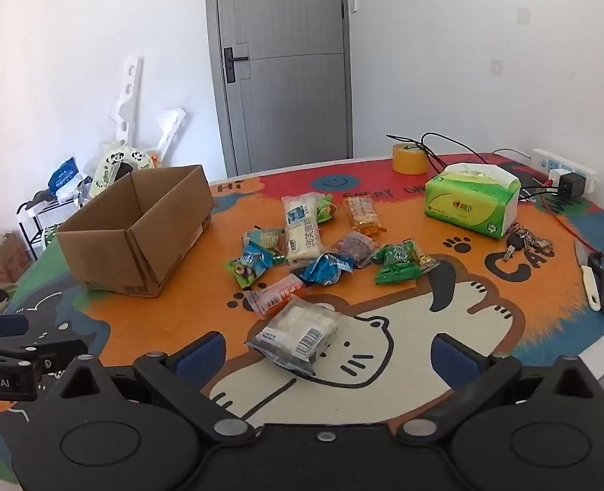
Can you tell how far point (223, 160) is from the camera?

81.3 inches

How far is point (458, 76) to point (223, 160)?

61.4 inches

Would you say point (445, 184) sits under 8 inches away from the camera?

No

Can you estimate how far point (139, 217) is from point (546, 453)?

24.5 inches

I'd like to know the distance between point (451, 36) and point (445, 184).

33.3 inches

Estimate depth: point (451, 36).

34.5 inches

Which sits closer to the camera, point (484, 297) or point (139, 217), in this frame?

Point (484, 297)

